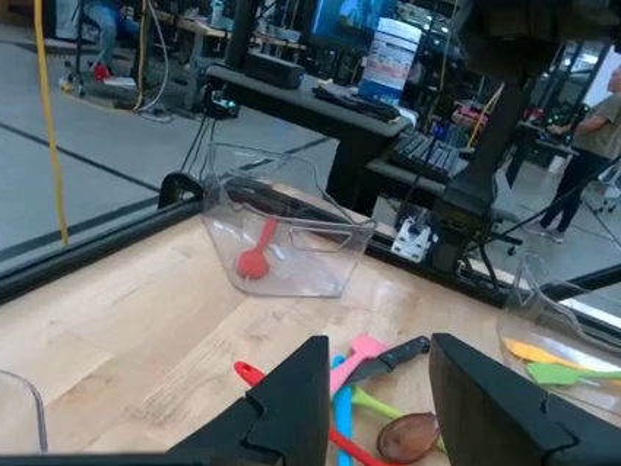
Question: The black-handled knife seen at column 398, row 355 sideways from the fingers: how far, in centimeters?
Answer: 5.7 right

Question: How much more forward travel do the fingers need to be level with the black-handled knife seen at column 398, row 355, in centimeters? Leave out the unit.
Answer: 34.0

